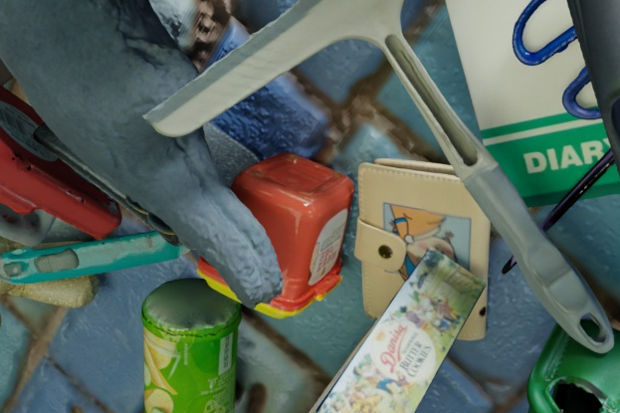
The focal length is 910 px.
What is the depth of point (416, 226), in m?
0.558
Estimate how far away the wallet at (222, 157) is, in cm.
58.8
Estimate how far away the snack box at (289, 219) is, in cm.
57.3
